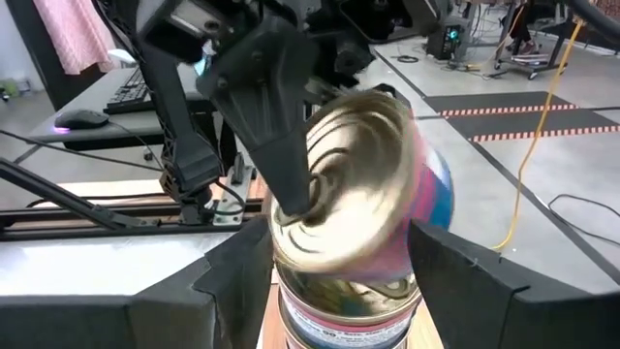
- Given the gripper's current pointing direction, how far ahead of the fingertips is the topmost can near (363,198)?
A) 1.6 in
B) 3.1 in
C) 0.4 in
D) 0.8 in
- D
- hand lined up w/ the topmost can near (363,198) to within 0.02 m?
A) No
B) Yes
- B
